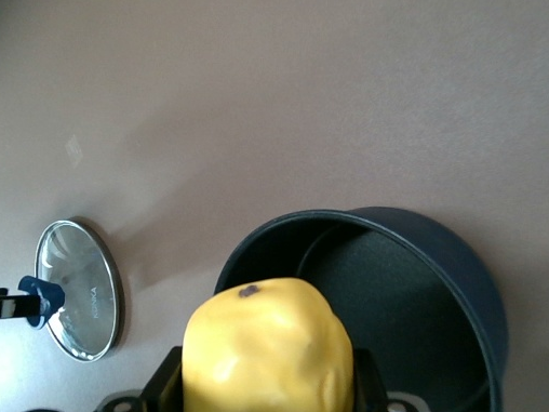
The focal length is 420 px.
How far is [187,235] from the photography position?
407 mm

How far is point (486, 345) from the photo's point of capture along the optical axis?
6.71 inches

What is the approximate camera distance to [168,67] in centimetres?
40.7

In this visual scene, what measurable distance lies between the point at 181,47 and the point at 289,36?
120 millimetres

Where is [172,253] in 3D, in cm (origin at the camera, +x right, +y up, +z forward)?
(-10.1, -4.7, 42.3)

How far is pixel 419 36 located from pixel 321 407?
0.235 meters

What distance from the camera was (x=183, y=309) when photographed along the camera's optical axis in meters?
0.419

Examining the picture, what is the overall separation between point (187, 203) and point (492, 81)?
277mm

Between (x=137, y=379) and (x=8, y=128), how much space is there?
395 mm

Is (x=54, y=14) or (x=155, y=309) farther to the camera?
(x=54, y=14)

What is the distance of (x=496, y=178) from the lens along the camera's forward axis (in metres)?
0.243

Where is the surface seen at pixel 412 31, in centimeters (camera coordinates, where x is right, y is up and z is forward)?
(8.9, 11.3, 26.7)

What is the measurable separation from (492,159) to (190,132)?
0.260 m

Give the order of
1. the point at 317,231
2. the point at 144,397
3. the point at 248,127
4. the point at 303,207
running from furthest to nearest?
the point at 248,127, the point at 303,207, the point at 317,231, the point at 144,397

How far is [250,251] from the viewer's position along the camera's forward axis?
0.254 meters

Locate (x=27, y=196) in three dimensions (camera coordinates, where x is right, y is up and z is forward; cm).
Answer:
(-33.5, 1.3, 58.8)

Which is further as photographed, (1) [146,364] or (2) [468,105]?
(1) [146,364]

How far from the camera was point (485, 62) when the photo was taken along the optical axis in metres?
0.242

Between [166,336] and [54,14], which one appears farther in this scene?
[54,14]

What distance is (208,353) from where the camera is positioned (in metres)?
0.128

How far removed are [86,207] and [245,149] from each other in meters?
0.251

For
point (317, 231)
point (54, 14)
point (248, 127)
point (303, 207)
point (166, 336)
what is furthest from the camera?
point (54, 14)

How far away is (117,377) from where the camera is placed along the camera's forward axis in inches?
19.63
